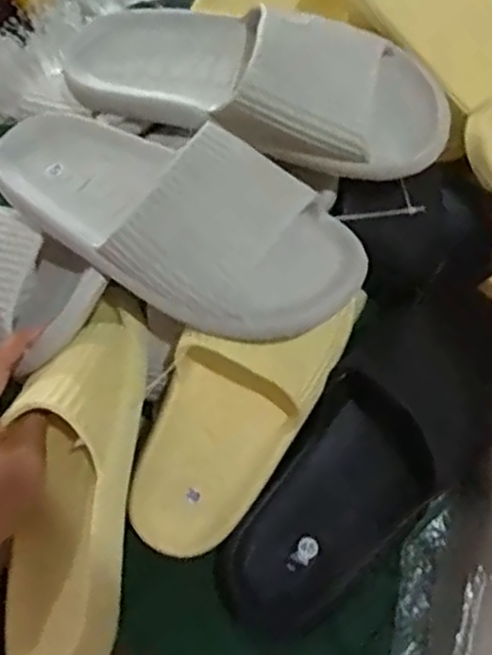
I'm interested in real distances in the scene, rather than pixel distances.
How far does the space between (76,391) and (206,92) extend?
8.96 inches

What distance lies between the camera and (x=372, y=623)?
45.8cm

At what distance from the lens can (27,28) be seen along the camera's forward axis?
821mm

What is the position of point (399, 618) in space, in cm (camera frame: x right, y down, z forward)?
(10.0, 18.9, 45.6)

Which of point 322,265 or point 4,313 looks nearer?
point 322,265

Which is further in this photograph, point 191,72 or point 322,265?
point 191,72

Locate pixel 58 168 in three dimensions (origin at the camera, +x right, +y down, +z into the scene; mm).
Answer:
(-128, -109, 496)

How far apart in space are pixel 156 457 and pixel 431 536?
0.20 m

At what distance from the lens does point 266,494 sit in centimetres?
49.4

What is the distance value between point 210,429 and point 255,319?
10.9cm

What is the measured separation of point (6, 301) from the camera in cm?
48.9

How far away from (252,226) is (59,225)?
5.23 inches

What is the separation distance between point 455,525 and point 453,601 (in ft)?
0.17

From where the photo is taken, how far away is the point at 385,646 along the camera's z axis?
0.45m

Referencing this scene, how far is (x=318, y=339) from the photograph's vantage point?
0.48 m

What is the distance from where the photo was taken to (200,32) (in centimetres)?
51.7

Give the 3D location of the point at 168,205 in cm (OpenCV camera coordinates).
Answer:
(-4.5, -7.1, 41.7)

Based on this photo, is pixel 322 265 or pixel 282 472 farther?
pixel 282 472

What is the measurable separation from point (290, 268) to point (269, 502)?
169 mm

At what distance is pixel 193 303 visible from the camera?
0.42 meters

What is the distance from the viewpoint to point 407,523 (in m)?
0.47
